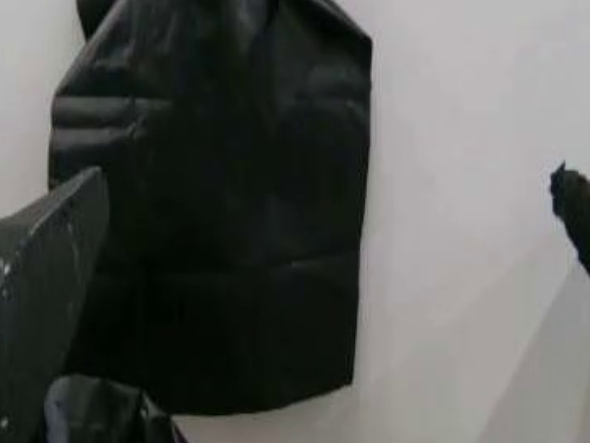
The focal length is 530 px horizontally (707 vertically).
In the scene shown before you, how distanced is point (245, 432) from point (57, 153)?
32.8 cm

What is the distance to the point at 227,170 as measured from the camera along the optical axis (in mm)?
492

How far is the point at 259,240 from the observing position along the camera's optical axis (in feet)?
1.69

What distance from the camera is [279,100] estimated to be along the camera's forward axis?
1.573 feet

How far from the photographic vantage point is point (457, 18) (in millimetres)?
483

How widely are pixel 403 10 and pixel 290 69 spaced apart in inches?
4.44

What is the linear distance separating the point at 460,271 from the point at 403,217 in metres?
0.08

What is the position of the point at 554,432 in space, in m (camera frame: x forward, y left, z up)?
(0.616, -0.293, -0.178)

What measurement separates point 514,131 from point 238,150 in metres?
0.27

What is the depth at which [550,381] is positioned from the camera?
0.60 meters

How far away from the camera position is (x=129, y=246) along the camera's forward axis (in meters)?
0.49

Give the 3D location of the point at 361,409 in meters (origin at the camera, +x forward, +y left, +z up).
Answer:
(0.623, -0.075, -0.161)

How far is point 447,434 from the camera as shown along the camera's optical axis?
626 mm

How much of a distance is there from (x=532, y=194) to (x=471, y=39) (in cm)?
13.5

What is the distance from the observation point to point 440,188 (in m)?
0.54

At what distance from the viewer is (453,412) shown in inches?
24.26

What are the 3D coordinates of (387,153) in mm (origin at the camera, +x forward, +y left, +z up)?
(527, -91, 51)

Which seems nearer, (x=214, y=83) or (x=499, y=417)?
(x=214, y=83)

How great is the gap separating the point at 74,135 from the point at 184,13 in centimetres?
13.6
